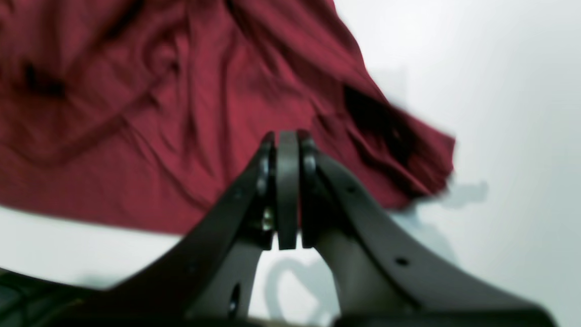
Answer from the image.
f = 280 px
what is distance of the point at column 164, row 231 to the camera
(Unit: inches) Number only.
8

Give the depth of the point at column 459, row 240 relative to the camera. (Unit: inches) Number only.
8

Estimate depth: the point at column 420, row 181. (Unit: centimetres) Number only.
20

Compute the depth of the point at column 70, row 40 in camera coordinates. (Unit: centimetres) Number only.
19

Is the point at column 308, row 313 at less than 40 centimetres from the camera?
yes

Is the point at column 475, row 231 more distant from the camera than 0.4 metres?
no

